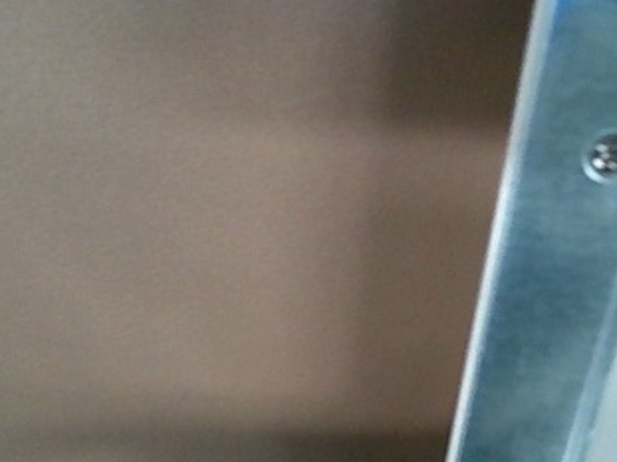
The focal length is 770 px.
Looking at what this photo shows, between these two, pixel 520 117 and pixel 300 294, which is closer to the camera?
pixel 520 117

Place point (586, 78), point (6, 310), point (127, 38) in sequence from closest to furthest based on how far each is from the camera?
point (586, 78)
point (127, 38)
point (6, 310)

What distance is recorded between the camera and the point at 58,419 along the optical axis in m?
0.155

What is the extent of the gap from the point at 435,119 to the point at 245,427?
0.072m

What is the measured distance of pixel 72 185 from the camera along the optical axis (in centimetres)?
13.4

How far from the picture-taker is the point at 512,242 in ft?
0.309

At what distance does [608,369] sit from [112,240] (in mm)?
85

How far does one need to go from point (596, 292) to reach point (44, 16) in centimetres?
9.0

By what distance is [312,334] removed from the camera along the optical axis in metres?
0.144

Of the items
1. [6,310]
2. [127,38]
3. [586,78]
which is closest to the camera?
[586,78]

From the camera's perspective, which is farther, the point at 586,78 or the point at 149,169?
the point at 149,169

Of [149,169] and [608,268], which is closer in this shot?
[608,268]

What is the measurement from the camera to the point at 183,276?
0.460 feet

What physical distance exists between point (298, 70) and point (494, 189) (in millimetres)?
38

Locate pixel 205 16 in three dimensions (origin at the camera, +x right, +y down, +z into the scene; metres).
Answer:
(-0.015, -0.032, 0.121)

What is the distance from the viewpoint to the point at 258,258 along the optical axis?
0.138 m

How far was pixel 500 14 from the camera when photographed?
118mm

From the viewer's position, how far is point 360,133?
0.127 metres

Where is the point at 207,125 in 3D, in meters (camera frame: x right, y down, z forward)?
(-0.016, -0.017, 0.128)

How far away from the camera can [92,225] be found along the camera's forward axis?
0.137 metres

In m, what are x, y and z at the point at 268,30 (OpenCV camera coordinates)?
(-0.006, -0.031, 0.122)
